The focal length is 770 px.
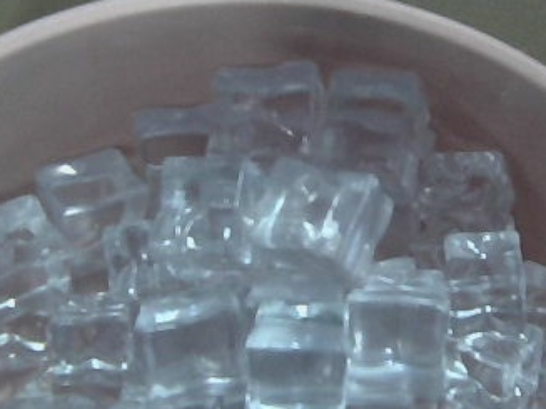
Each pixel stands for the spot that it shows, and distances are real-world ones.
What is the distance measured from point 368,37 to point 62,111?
0.230ft

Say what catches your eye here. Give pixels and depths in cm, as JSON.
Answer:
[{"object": "ice", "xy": [293, 334], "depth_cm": 17.0}]

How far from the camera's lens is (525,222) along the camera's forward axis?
0.609ft

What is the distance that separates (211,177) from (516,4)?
0.113 m

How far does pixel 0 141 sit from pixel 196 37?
5.1 cm

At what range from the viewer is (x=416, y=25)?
13.0 centimetres

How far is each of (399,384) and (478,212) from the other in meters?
0.045

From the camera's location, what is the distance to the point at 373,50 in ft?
0.498

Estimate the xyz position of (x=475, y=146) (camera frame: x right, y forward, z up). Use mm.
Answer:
(48, 181, 14)

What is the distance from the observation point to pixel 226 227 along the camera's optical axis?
0.173 metres

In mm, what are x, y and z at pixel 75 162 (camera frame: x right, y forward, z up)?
(-48, 195, 10)

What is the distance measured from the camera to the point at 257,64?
0.550ft

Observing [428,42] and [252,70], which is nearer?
[428,42]

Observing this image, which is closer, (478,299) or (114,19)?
(114,19)

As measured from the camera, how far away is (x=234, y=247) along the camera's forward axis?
6.83 inches

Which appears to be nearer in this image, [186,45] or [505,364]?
[186,45]

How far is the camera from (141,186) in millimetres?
189

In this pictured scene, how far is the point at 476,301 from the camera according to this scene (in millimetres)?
178
